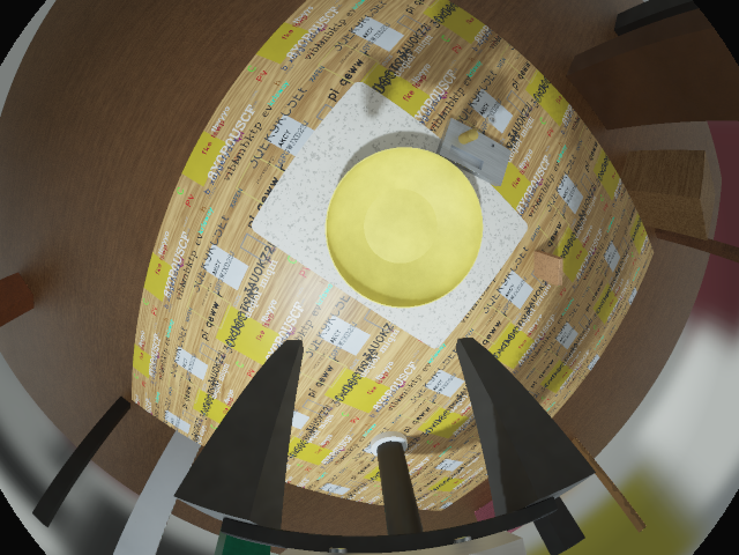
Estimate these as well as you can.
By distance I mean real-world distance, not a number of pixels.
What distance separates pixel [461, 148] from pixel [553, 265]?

0.27m

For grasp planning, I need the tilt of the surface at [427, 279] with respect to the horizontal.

39 degrees

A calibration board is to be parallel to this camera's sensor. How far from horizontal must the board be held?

17 degrees

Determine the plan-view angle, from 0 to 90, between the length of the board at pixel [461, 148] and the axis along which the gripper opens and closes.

19 degrees

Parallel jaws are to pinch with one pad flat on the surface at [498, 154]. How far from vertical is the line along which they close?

0 degrees

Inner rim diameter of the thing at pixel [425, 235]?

0.23m

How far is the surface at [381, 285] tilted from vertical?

49 degrees

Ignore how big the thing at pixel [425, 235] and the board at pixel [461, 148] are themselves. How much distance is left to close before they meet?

0.03m

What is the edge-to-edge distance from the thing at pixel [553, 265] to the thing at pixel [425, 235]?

0.17m

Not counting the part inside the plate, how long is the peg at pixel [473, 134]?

0.04m

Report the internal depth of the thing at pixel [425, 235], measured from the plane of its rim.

0.05m

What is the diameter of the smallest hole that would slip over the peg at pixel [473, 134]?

0.02m

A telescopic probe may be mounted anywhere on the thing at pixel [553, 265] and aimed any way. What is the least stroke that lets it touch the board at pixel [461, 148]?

0.16m

